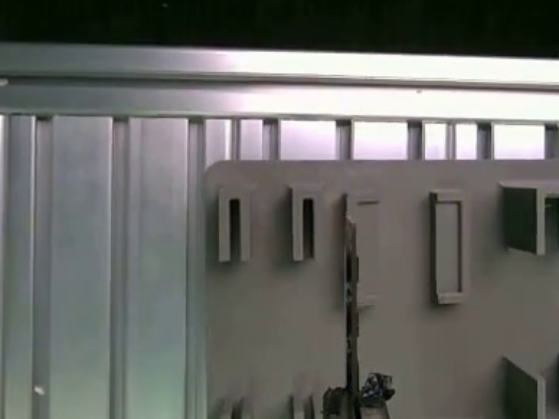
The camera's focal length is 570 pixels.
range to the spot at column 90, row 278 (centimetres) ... 31.0
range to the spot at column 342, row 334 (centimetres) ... 30.8
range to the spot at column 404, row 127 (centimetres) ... 30.9
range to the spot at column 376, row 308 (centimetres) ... 30.7
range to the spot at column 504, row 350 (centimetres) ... 30.9
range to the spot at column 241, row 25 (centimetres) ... 109.1
